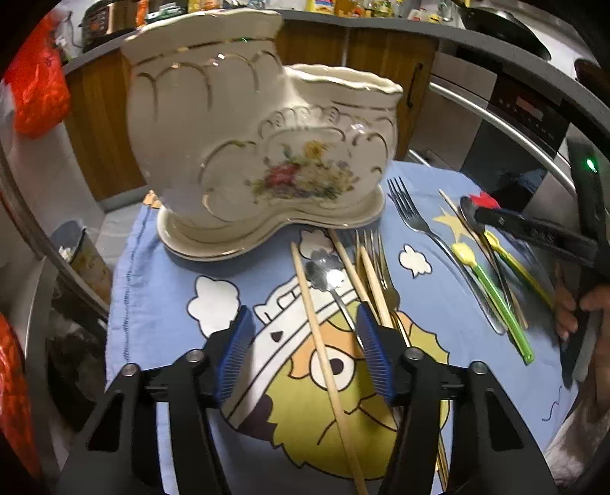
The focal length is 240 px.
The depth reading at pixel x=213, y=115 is 8.0 cm.
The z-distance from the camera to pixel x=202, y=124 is 8.1 cm.
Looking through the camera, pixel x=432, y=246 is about 19.2 cm away.
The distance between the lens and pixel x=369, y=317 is 10.5 cm.
